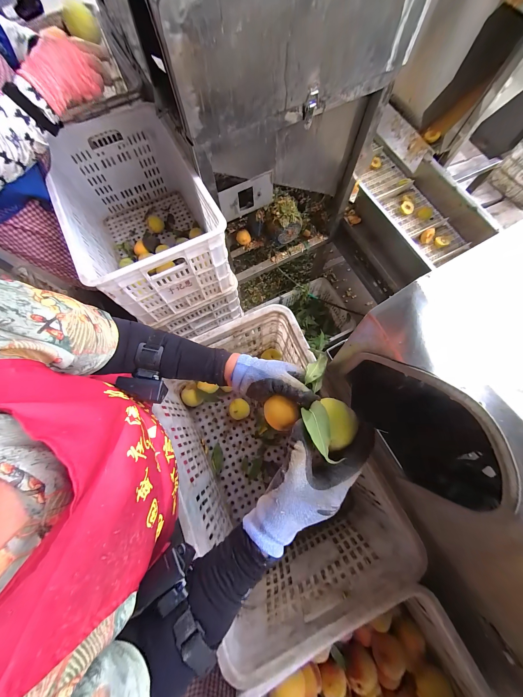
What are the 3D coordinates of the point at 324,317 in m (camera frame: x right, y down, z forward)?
(0.397, -0.199, 1.499)

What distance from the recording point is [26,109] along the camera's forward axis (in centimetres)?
42.7

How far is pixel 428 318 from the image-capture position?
0.191 m

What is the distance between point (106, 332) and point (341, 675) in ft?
2.612

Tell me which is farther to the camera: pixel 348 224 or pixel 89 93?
pixel 348 224

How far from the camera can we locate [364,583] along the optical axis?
0.400m

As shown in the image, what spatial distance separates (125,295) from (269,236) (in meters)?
0.781

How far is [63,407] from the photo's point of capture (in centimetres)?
18.7

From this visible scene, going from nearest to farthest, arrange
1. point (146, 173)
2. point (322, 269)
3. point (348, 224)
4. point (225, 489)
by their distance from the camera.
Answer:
point (225, 489), point (146, 173), point (348, 224), point (322, 269)

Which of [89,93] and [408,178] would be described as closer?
[89,93]

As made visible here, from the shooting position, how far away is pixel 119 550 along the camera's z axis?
0.206 m

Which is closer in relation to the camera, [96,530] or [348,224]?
[96,530]

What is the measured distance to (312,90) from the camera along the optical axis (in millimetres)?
572

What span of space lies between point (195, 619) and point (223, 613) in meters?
0.030

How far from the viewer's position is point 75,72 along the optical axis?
0.433 m

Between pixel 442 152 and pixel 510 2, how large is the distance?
0.406 m

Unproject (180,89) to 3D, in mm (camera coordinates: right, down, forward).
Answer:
(-157, -501, 458)

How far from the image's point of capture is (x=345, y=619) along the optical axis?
36.3 cm

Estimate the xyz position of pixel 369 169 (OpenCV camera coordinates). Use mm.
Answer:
(596, -983, 1302)

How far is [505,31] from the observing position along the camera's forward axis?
2.706ft

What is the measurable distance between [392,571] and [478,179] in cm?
209.7

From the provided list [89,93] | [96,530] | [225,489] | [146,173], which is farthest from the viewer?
[146,173]

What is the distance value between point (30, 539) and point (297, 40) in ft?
2.825
